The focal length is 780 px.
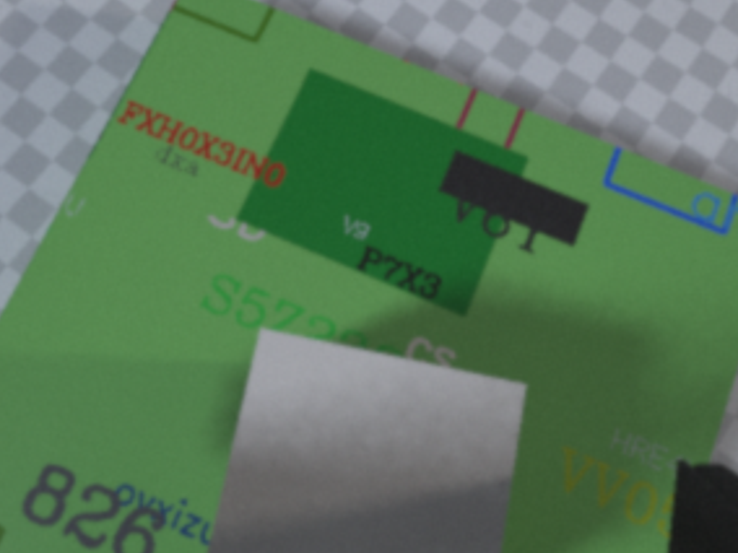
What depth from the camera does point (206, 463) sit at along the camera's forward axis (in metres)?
0.17

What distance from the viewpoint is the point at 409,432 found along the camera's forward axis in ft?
0.42

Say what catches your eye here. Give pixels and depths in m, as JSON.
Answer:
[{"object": "cube", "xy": [365, 502], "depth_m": 0.125}, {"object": "book", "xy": [118, 471], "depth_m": 0.166}]

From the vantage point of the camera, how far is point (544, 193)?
0.620 feet

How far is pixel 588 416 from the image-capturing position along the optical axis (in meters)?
0.18

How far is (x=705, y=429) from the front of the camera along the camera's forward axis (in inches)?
7.00
